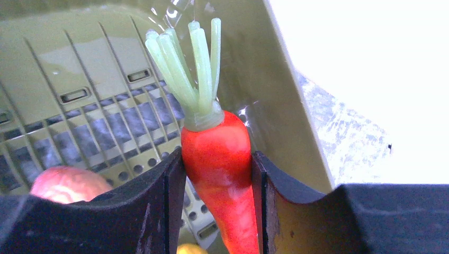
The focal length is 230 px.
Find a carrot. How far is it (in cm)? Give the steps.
Pixel: (215, 145)
Endpoints: (182, 147), (247, 131)
Span in the image = sqrt((247 - 182)^2 + (147 - 131)^2) = 67 px
Real span: about 3.7 cm
Distance from the camera = focal length * real span / span in the image = 230 * 3.7 / 67 = 12.7 cm
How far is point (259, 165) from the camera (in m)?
0.112
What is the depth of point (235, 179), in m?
0.128
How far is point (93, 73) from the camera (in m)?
0.232
